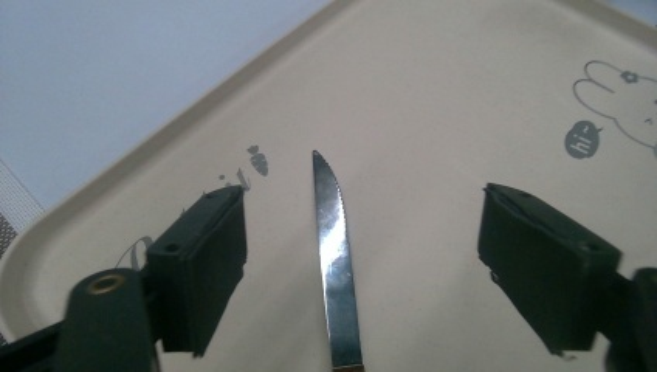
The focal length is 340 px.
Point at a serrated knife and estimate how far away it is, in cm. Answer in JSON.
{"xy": [333, 256], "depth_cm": 16.5}
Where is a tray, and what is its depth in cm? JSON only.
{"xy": [433, 117], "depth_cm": 20.5}
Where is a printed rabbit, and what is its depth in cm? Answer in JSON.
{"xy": [619, 96], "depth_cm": 21.5}
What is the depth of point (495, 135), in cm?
20.0
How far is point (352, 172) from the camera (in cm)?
18.6
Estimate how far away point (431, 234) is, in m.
0.172
